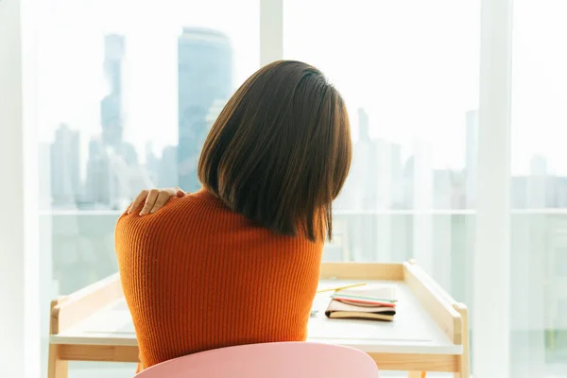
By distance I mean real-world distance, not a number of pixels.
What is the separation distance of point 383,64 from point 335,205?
2.63 ft

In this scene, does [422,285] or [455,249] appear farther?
[455,249]

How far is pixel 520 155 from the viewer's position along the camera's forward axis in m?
1.81

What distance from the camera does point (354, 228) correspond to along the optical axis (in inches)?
75.3

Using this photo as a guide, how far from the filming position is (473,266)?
1879 mm

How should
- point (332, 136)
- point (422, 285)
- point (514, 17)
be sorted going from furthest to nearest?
1. point (514, 17)
2. point (422, 285)
3. point (332, 136)

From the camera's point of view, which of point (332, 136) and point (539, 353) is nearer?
point (332, 136)

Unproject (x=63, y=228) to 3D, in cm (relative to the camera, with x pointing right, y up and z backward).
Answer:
(-84, -15, -201)

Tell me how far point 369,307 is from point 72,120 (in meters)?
1.35

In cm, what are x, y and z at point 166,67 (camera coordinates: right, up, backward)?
(-43, 45, -194)

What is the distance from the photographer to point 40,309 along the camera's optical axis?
2.00 m

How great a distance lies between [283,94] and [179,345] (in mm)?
428

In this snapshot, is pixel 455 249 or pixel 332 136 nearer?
pixel 332 136

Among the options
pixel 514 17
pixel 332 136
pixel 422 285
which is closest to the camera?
pixel 332 136

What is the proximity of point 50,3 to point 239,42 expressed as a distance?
74 cm

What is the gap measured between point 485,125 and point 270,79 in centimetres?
119

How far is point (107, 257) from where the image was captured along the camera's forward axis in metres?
2.00

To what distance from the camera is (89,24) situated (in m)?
1.96

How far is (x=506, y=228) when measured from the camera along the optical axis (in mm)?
1829

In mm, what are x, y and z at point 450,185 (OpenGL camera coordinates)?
(595, 12, -1872)

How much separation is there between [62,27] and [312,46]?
943mm

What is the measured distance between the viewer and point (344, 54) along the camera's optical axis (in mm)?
1868

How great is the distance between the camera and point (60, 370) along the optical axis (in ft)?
3.73
